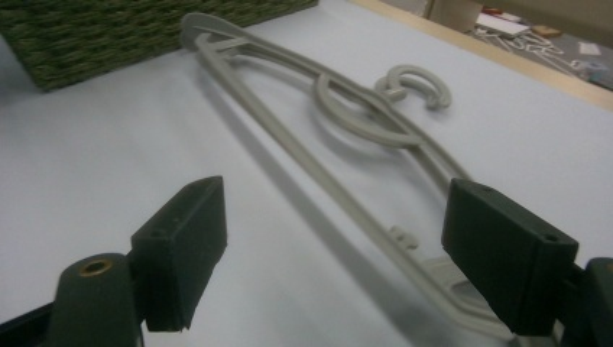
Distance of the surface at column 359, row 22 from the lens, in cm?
I'd say 43.8 centimetres.
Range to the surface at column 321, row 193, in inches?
Its depth is about 9.1 inches.
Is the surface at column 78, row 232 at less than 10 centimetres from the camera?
No.
